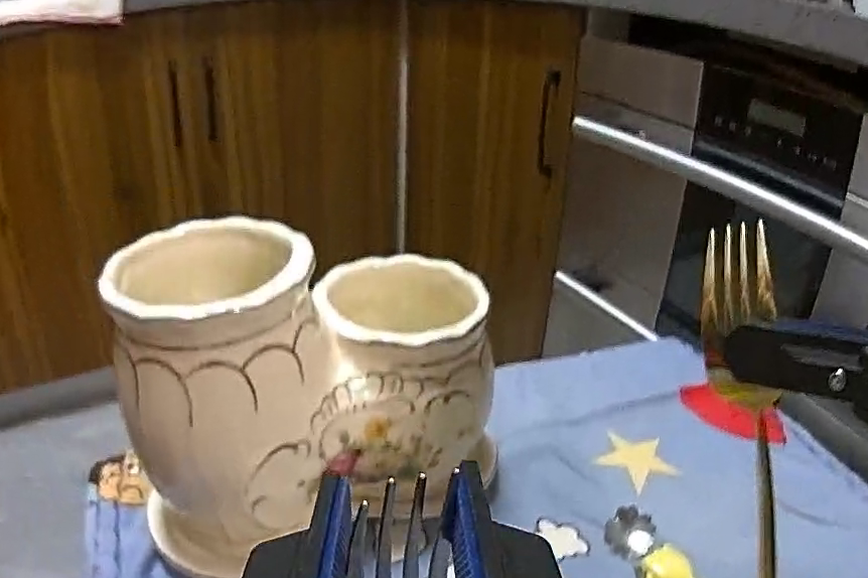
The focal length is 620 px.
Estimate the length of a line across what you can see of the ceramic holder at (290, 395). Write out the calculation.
Actual size ≈ 15.7 cm
Opposite edges: (125, 423), (488, 334)
Size in pixels = √((488 - 125)² + (423 - 334)²) = 374 px
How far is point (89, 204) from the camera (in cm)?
96.8
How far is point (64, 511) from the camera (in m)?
0.930
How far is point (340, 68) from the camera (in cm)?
106.9
